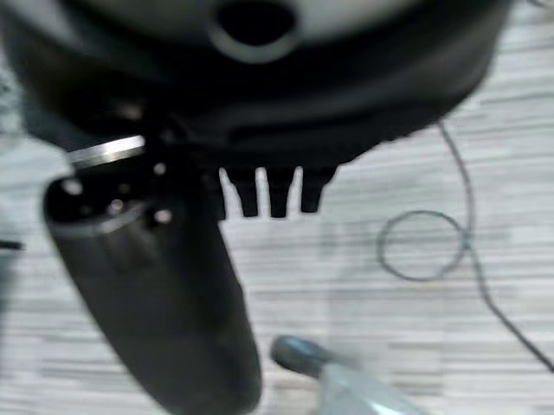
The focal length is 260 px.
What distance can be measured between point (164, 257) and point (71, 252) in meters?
0.020

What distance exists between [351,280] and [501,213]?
342 millimetres

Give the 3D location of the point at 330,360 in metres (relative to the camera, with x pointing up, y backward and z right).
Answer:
(-0.311, -0.564, 0.117)

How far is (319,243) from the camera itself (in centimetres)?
62.1

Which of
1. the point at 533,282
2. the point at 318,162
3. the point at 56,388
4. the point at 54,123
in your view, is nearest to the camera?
the point at 54,123

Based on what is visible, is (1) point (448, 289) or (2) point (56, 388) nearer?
(1) point (448, 289)

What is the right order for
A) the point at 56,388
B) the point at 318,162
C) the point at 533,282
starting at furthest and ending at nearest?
1. the point at 56,388
2. the point at 533,282
3. the point at 318,162

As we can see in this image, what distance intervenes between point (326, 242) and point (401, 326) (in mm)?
233

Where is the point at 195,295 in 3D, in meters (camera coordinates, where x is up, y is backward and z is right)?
(-0.023, -0.076, -0.024)

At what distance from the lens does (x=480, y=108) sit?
1.957ft

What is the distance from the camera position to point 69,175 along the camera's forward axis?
0.206 feet

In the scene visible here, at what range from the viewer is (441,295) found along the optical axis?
21.42 inches

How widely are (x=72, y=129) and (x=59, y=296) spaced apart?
0.971 meters

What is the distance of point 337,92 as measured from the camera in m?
0.048

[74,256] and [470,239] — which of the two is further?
[470,239]

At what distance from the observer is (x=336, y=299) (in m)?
0.588

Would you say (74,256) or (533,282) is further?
(533,282)

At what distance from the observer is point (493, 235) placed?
54.3 cm

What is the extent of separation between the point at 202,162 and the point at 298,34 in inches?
1.68

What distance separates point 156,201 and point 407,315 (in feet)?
2.014

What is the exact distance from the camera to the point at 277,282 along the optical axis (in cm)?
62.6

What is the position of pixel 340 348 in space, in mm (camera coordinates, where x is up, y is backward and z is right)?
(-286, -566, 140)

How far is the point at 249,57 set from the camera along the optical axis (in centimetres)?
4.4
